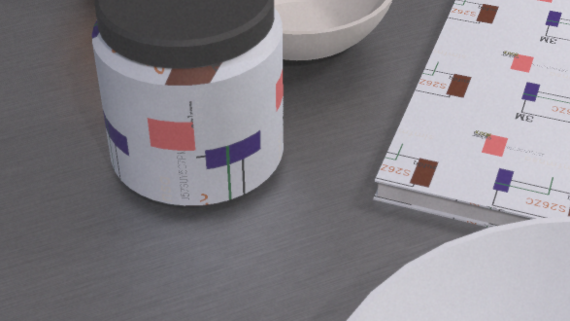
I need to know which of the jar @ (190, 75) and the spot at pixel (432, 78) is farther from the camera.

spot at pixel (432, 78)

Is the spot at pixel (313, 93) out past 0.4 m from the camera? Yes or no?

yes

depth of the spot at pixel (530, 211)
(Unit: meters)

0.479

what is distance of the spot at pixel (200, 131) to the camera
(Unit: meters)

0.464

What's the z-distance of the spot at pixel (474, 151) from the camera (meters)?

0.512

